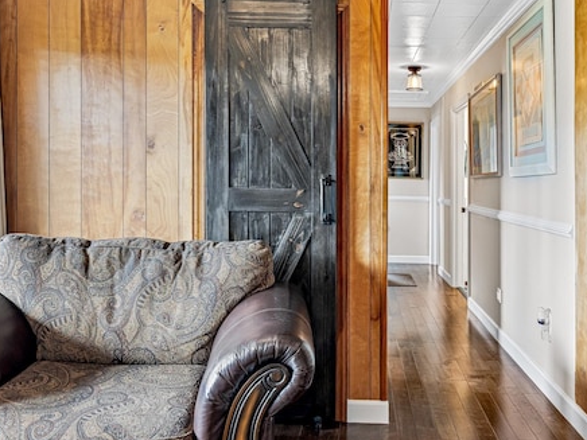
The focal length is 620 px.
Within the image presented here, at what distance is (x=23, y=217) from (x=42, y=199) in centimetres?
13

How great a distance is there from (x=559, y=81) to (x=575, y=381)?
155cm

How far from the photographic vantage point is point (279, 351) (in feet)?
6.10

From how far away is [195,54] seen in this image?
3152 millimetres

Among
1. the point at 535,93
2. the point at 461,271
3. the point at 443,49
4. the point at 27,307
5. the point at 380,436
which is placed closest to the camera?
the point at 27,307

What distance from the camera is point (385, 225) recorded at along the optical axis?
3.03 m

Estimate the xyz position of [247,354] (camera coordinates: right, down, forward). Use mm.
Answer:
(-135, 399, 1862)

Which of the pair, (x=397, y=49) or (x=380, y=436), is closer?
(x=380, y=436)

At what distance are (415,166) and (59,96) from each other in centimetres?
655

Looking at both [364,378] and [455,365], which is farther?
[455,365]

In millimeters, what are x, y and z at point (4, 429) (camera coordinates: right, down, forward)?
(-811, 593, 1842)

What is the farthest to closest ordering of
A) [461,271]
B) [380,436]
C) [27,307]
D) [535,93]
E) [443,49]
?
[461,271] → [443,49] → [535,93] → [380,436] → [27,307]

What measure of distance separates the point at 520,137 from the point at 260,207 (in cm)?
190

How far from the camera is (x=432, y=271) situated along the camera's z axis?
8.38 metres

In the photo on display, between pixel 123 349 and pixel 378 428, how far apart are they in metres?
1.34

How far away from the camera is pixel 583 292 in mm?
2870

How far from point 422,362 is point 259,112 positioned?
2.07 metres

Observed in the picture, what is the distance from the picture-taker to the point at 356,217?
10.1 ft

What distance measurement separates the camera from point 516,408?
321 cm

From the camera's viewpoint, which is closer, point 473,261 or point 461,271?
point 473,261

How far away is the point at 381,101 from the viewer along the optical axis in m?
3.03

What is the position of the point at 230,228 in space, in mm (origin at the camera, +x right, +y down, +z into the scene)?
(-304, 39, 3086)

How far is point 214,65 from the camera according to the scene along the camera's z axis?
3.04m
